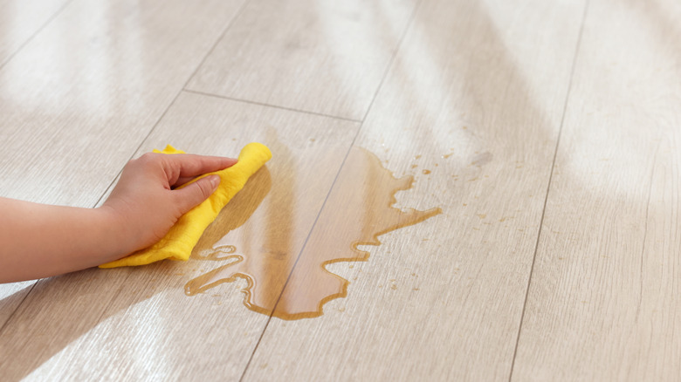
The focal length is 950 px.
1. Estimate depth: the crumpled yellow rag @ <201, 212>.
About 99.1 centimeters.
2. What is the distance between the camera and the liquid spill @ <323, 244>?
Maybe 98.7 centimeters.
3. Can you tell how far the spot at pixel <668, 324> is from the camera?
That's 91.8 centimeters.
